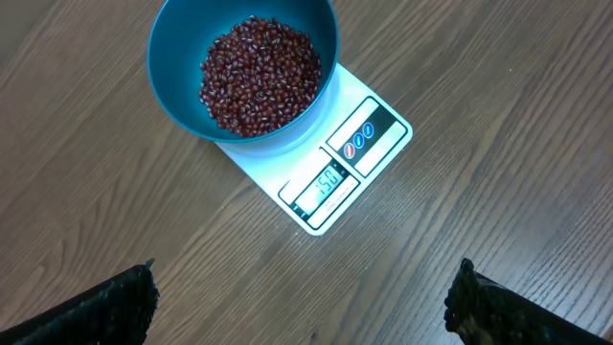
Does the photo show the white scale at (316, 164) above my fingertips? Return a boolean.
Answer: True
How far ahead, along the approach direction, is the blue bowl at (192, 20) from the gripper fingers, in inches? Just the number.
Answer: 10.4
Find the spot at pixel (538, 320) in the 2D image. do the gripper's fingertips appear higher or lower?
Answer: Higher
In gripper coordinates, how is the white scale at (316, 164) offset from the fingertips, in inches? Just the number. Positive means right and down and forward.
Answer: (0.4, 2.4, 8.7)
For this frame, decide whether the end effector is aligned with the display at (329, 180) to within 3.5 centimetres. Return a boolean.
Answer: False
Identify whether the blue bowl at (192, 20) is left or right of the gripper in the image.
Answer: left
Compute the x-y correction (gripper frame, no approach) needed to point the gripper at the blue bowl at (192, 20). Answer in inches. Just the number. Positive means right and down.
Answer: (-4.4, -2.9)
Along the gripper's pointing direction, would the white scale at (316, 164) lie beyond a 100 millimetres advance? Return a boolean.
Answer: True
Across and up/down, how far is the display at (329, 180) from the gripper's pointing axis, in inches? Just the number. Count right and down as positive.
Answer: (0.9, 3.0)
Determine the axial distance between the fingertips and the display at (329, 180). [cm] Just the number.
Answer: 21.4
